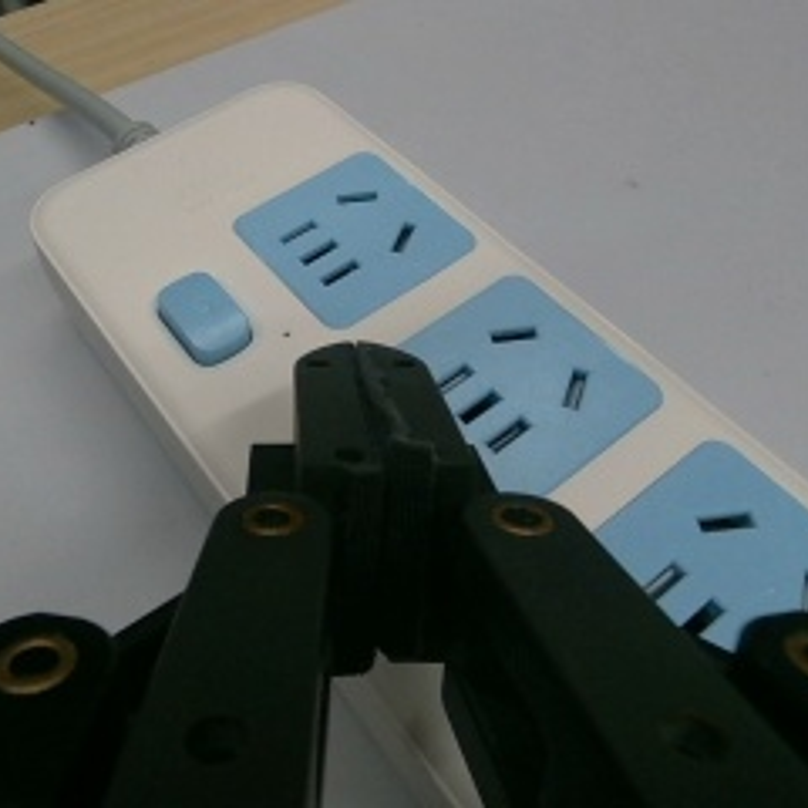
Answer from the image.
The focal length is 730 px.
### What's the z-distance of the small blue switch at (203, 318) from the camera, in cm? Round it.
13 centimeters

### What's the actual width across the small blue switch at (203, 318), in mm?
12 millimeters

